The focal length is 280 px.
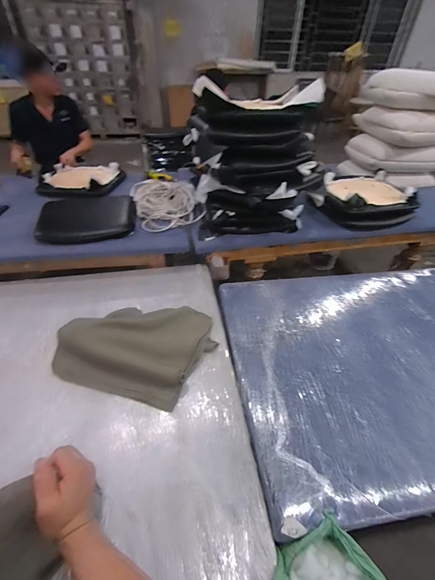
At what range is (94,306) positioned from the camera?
3.808 feet

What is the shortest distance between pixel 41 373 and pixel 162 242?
740 millimetres

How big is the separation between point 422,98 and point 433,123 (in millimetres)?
149

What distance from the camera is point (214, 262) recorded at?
1389mm

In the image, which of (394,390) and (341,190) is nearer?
(394,390)

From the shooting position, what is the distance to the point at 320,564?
23.60 inches

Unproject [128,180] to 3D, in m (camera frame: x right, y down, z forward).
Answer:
(-0.594, -0.728, 1.855)

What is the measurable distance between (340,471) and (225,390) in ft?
1.252

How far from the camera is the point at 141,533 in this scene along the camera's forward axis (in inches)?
25.51

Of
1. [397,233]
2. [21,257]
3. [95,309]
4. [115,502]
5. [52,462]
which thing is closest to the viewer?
[52,462]

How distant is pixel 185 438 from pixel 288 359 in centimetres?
43.3

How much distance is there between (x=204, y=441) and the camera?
782 mm

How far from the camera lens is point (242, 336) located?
1.069m

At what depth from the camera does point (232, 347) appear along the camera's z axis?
3.397 feet

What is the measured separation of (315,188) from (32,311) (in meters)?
1.450

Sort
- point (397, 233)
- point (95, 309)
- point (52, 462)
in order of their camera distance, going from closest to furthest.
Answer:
1. point (52, 462)
2. point (95, 309)
3. point (397, 233)

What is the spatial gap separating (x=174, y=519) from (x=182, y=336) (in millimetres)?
536

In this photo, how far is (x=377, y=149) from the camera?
1.835m

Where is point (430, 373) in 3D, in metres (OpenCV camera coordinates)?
(0.737, 0.290, 0.960)

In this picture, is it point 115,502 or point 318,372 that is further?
point 318,372

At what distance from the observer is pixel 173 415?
0.844m

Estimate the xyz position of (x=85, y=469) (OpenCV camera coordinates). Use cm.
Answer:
(-21.2, 28.9, 44.7)
